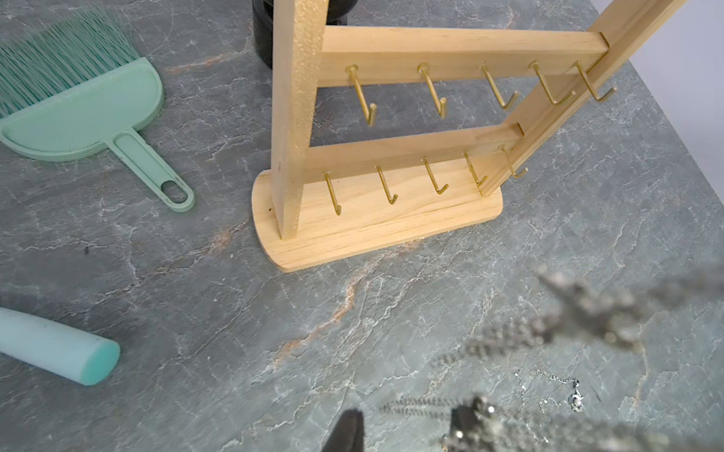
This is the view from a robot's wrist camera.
| the point at [571, 279] camera distance | 36.4 centimetres |
| the point at [277, 99] depth | 19.1 centimetres |
| which farther the point at [159, 426] or the point at [368, 300] | the point at [368, 300] |
| camera depth of the point at [53, 93] | 31.5 centimetres |
